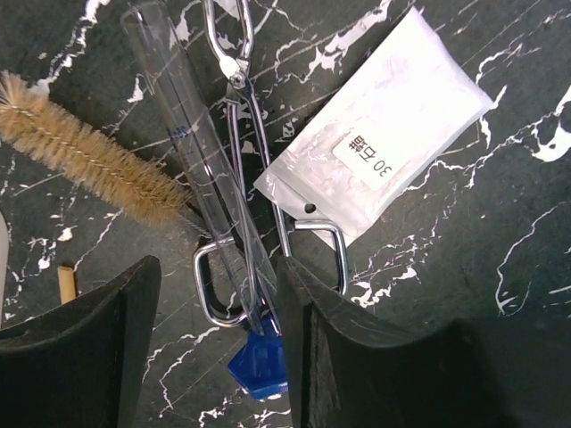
Seen from the camera, to align the gripper with the white packet at (409, 102), should I move the gripper left or right?
right
If each half of the frame held a separate inventory, which half's inventory, right or left, would contain the white packet at (409, 102)?
right
